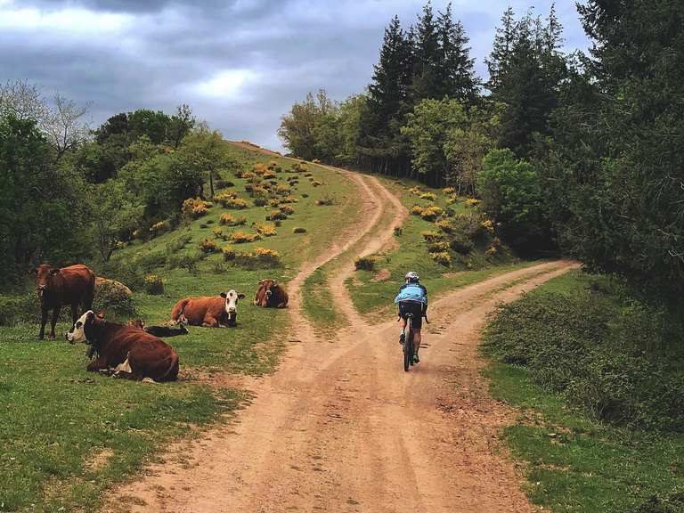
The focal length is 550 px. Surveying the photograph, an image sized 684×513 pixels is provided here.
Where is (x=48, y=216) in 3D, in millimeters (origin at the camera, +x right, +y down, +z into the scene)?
(-14417, -1947, 26844)

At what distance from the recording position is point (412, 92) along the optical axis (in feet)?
251

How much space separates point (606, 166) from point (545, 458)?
1376 cm

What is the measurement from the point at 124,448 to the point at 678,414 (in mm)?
10733

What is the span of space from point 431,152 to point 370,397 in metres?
58.2

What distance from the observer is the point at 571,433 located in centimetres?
1031

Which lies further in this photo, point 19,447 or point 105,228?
point 105,228

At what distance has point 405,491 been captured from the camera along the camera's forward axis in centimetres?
755

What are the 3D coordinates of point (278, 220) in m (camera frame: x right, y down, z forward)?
(-5.72, -3.24, 49.06)

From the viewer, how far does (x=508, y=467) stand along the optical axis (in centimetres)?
877

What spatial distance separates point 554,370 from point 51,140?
35.4m

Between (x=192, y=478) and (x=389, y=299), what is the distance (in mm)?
19964

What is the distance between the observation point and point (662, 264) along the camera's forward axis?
1569 centimetres

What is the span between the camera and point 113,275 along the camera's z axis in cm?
2812

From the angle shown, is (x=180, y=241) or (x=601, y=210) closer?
(x=601, y=210)

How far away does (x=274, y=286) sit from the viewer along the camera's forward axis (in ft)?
77.0

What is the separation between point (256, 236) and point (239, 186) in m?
23.8

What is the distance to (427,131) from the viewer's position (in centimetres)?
6794

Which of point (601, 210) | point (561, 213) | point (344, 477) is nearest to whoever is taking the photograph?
point (344, 477)

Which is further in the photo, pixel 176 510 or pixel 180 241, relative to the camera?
pixel 180 241

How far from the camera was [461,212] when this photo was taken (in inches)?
2004

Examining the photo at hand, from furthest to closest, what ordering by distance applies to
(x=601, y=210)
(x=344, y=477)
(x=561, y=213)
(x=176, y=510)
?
1. (x=561, y=213)
2. (x=601, y=210)
3. (x=344, y=477)
4. (x=176, y=510)

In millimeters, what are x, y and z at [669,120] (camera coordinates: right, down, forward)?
(8905, -3695, 14867)
